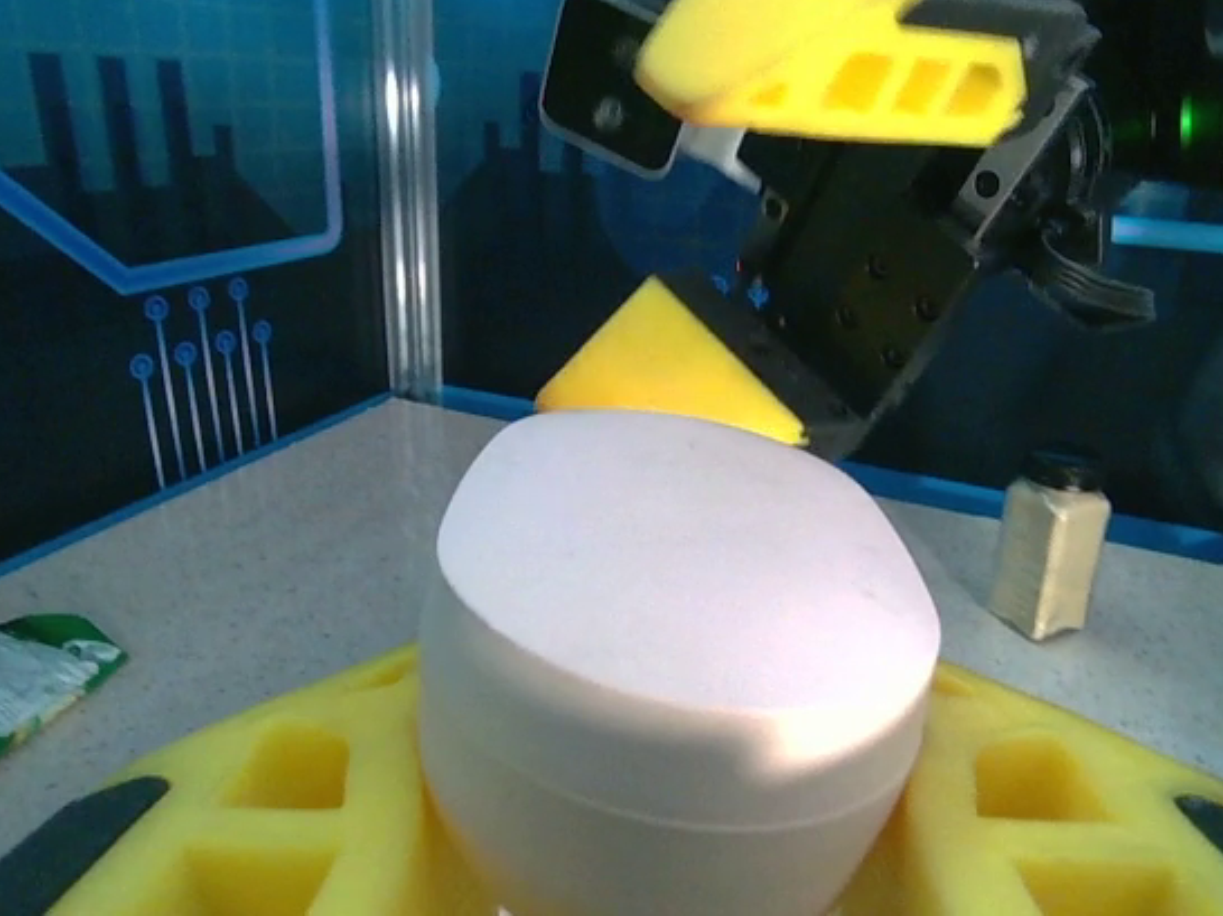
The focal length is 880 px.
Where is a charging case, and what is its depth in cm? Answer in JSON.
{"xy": [682, 623], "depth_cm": 5.5}
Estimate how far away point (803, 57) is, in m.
0.125
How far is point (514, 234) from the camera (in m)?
0.815
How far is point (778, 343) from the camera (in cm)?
22.7
